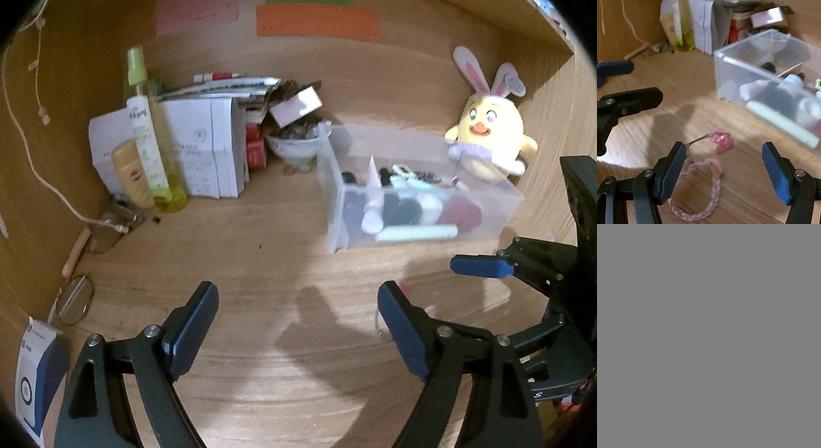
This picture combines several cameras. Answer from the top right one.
Query: For this image, determine the depth of the pink charm at column 723, row 140.
Result: 167 millimetres
Query: Which is further off, the spot at column 654, row 79 or the spot at column 745, row 158?
Result: The spot at column 654, row 79
Query: please estimate depth for the spot at column 799, row 180
Result: 62 millimetres
Query: Does the spot at column 729, row 184 fall at a range of less than 60 millimetres from the camera?
Result: No
Query: Range to the spot at column 789, row 90?
Result: 119 millimetres
